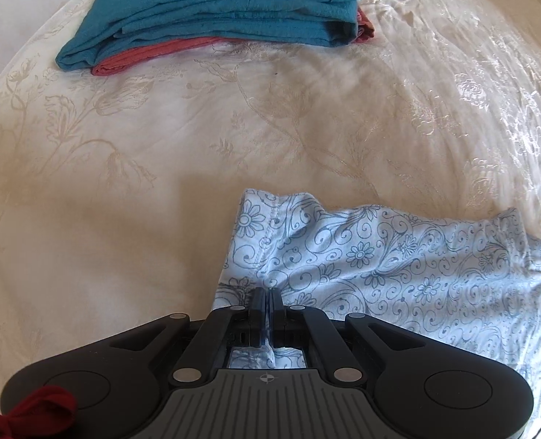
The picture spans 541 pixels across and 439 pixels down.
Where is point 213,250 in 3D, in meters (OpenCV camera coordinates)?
(-0.035, 0.019, 0.164)

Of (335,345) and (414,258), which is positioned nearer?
(335,345)

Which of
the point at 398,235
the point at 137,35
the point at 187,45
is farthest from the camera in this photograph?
the point at 187,45

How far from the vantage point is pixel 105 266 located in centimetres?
15.3

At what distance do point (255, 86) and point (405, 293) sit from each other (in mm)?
197

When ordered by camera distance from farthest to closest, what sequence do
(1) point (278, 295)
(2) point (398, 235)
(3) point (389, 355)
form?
1. (2) point (398, 235)
2. (1) point (278, 295)
3. (3) point (389, 355)

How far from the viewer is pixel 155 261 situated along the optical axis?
0.159m

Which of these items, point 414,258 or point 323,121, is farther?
point 323,121

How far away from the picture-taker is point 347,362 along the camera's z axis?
0.207ft

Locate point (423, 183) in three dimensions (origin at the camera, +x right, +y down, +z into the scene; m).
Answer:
(0.116, -0.029, 0.183)

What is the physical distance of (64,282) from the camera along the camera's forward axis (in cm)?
14.4

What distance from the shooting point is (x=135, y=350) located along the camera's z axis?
0.064 metres

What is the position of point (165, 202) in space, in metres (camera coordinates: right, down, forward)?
(-0.069, -0.012, 0.172)

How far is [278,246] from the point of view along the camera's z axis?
0.148 m

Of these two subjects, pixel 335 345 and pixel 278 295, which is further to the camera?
pixel 278 295

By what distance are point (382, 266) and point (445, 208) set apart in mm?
79

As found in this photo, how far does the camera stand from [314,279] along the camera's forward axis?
0.155m

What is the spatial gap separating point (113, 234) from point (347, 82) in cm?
22.5

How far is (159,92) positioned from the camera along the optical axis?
204 mm

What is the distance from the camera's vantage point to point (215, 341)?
74mm

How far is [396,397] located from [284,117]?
7.68 inches

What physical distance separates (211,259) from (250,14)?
0.219 metres

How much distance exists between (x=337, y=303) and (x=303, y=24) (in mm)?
251
